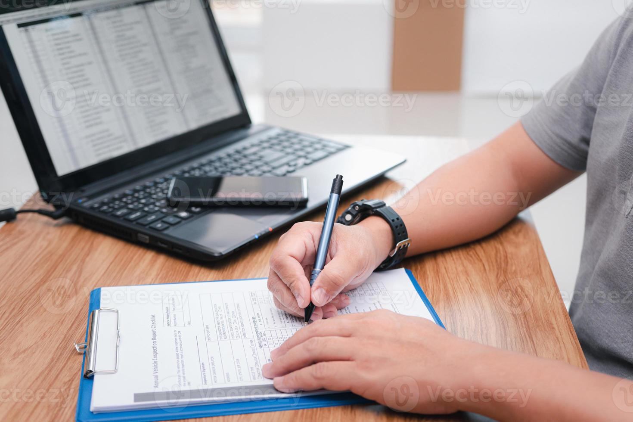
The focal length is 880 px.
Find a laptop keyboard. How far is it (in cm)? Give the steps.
Position in the image: (226, 162)
Endpoints: (100, 212), (345, 145)
Apparent size = √((345 − 100)² + (212 − 145)²) = 254 px
Actual size ≈ 27.9 cm
Distance from the camera = focal length × actual size ÷ apparent size = 880 × 27.9 ÷ 254 = 96.7 cm
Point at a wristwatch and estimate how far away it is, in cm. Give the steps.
Position in the image: (388, 217)
Endpoints: (355, 202), (406, 254)
Apparent size = √((406 − 355)² + (254 − 202)²) = 73 px
Actual size ≈ 6.9 cm
Distance from the camera = focal length × actual size ÷ apparent size = 880 × 6.9 ÷ 73 = 83.2 cm
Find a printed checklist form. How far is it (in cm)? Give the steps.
Position in the image: (211, 339)
Endpoints: (97, 365), (419, 292)
Apparent size = √((419 − 97)² + (365 − 292)²) = 330 px
Actual size ≈ 26.4 cm
Distance from the camera = focal length × actual size ÷ apparent size = 880 × 26.4 ÷ 330 = 70.4 cm
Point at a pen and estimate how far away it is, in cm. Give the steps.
Position in the image: (325, 237)
Endpoints: (305, 323), (339, 175)
Apparent size = √((339 − 305)² + (323 − 175)²) = 152 px
Actual size ≈ 13.2 cm
Distance from the camera = focal length × actual size ÷ apparent size = 880 × 13.2 ÷ 152 = 76.4 cm
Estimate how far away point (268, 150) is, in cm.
101.4
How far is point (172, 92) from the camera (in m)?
0.997
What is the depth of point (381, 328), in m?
0.674
